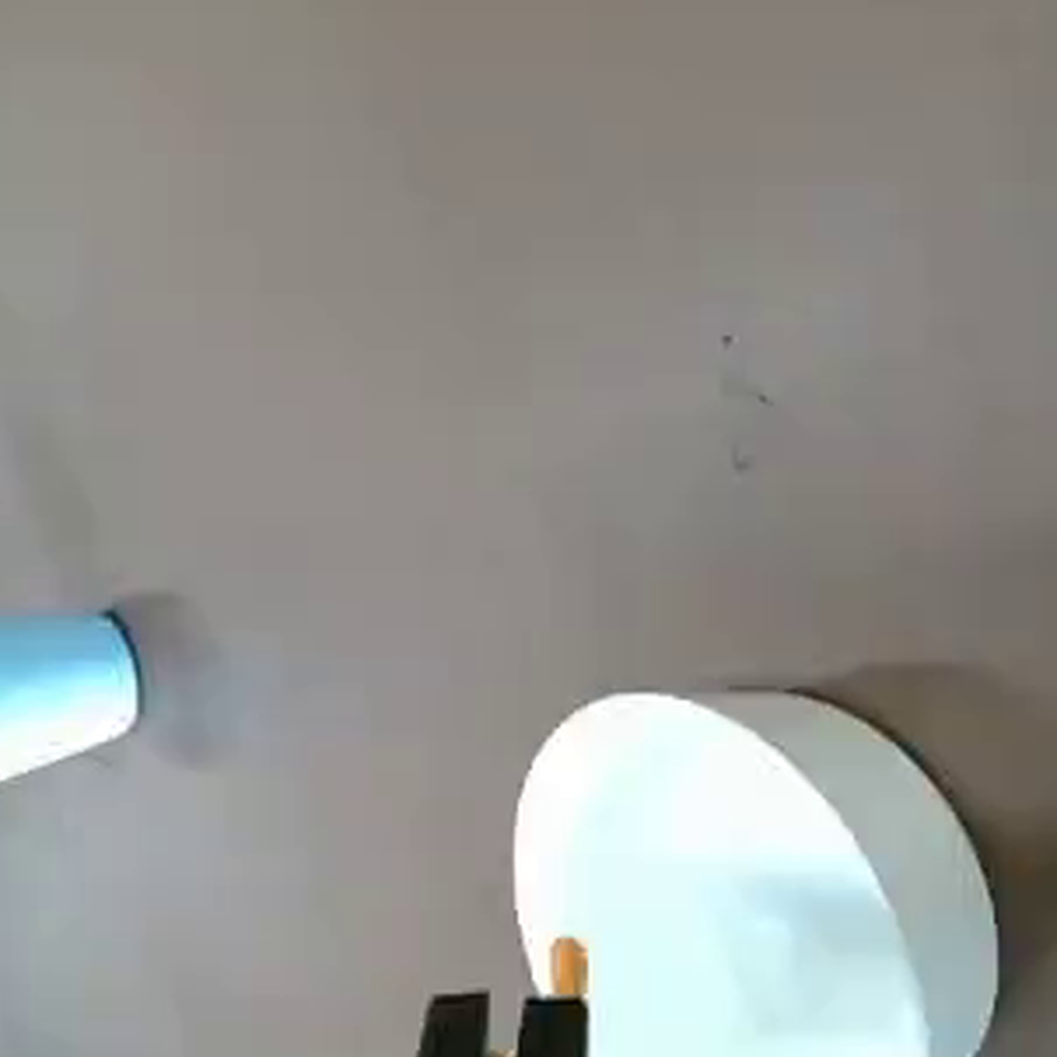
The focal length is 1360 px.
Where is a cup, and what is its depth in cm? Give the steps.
Location: (8, 694)
Endpoints: (11, 616), (18, 774)
Apparent size = sqrt((18 - 11)^2 + (774 - 616)^2) = 158 px
True size ≈ 6.5 cm
Depth = focal length * true size / apparent size = 1360 * 6.5 / 158 = 55.9 cm
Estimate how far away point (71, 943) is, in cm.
73.3
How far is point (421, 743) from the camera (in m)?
0.44
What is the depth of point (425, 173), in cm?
38.1
